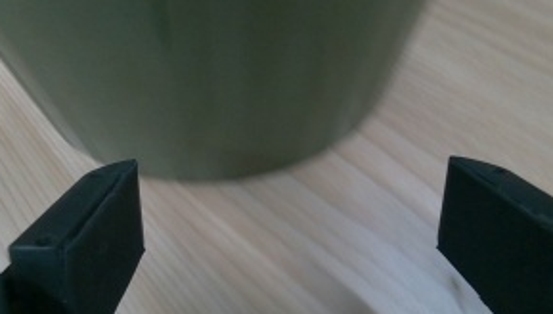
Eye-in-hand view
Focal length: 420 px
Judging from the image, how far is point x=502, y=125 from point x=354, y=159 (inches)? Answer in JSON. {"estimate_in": 2.5}
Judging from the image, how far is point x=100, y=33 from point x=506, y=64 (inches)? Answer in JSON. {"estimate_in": 6.8}
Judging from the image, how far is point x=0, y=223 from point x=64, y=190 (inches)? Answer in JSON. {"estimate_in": 0.9}
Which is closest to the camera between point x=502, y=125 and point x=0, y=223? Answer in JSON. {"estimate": "point x=0, y=223"}
